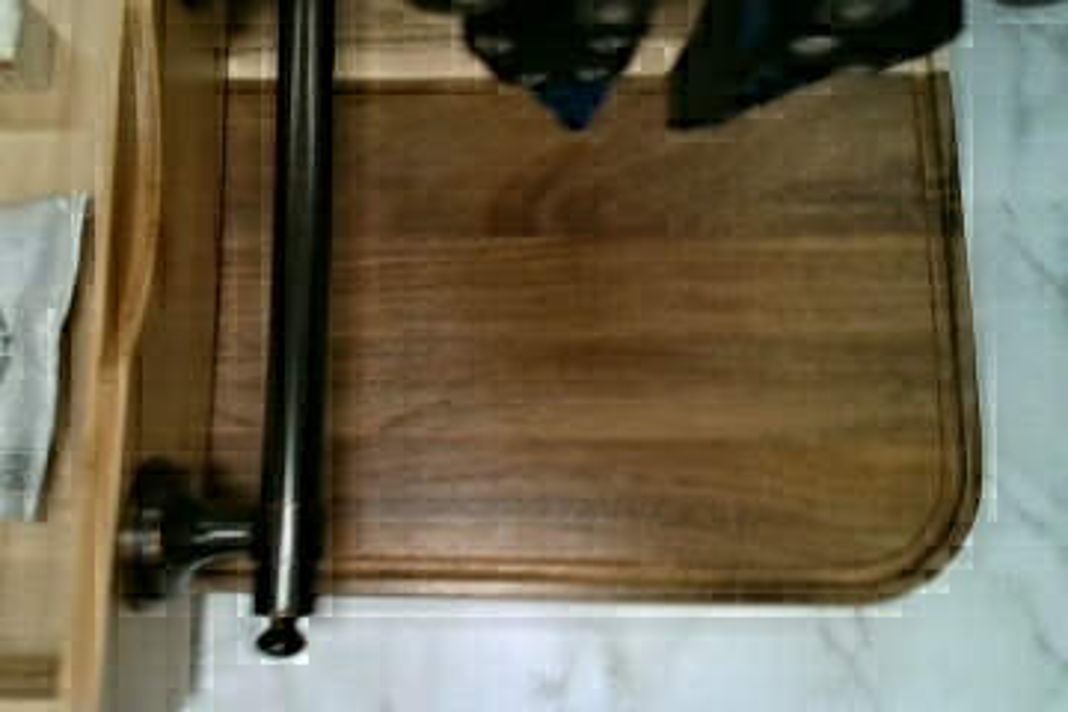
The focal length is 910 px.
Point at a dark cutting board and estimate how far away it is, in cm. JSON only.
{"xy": [654, 404], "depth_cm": 37.7}
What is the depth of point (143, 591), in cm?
29.3
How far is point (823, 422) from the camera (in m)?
0.374
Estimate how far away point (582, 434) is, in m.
0.376
